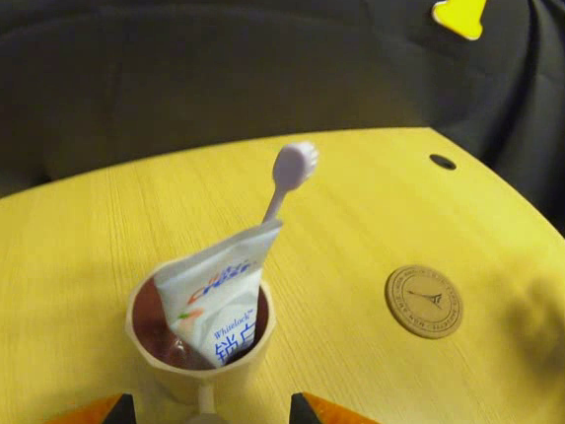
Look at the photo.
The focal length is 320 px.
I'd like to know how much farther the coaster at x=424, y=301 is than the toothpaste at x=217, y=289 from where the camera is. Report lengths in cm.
About 18cm.
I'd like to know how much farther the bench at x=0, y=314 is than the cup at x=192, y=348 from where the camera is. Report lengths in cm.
About 8cm.
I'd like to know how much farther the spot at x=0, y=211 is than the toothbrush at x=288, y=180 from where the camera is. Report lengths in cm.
About 17cm.
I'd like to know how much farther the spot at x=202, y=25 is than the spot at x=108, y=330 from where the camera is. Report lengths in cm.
About 7cm.
